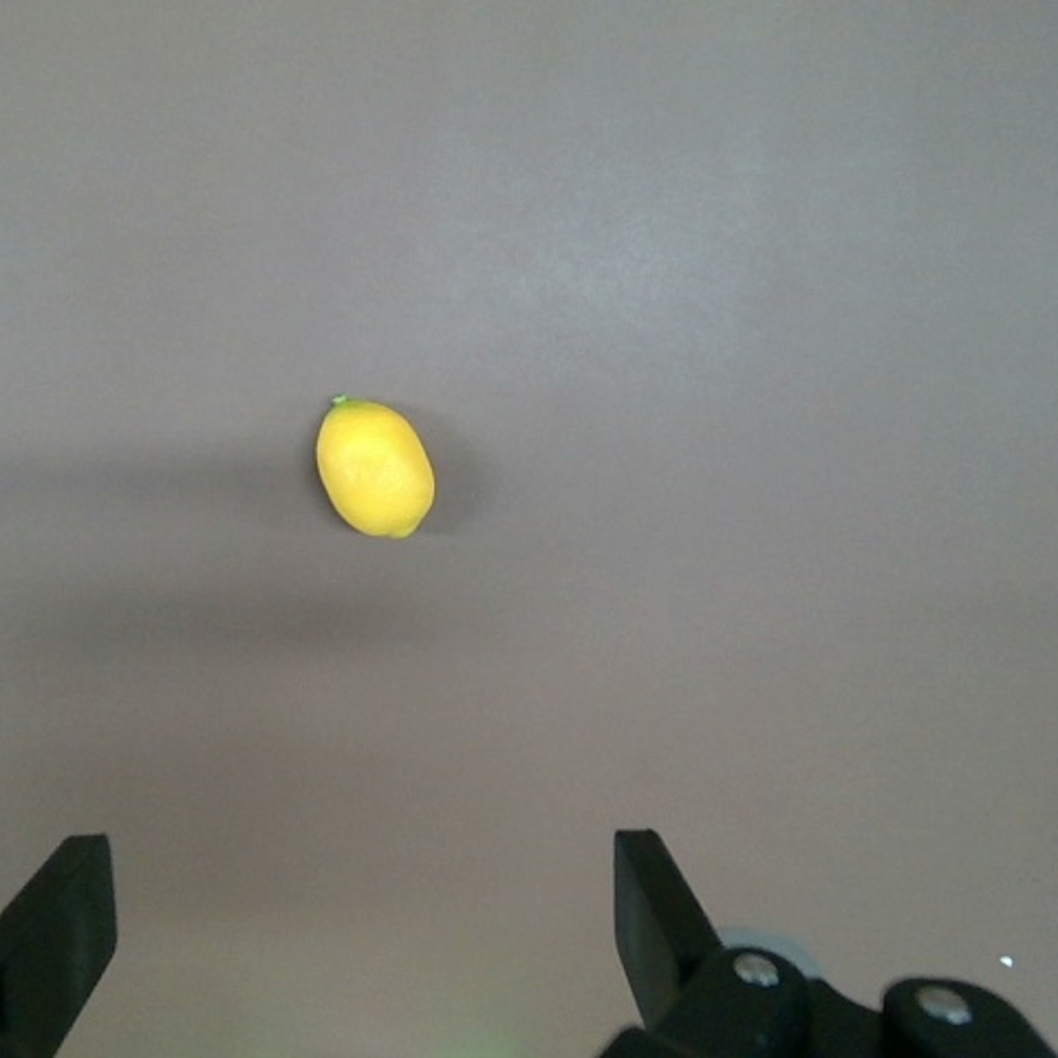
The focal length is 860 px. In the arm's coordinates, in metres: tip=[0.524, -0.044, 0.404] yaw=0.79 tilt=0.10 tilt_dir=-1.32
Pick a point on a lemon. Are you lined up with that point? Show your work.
Lemon: pixel (373, 470)
Where the gripper would land: (428, 509)
Offset right in the image ~ -0.032 m
Offset up in the image ~ 0.026 m
Image right, in the arm's axes = (cos(yaw), sin(yaw)) = (cos(0.79), sin(0.79)) = (0.704, 0.710)
Image up, in the arm's axes = (-sin(yaw), cos(yaw)) = (-0.710, 0.704)
Move = offset right * image right + offset up * image up = -0.032 * (0.704, 0.710) + 0.026 * (-0.710, 0.704) = (-0.041, -0.004) m
New position = tip + move = (0.524, -0.044) + (-0.041, -0.004) = (0.483, -0.048) m
Length of the move = sqrt((-0.041)**2 + (-0.004)**2) = 0.041 m
Lined up (within 0.02 m)? 0.041 >= 0.02, so no
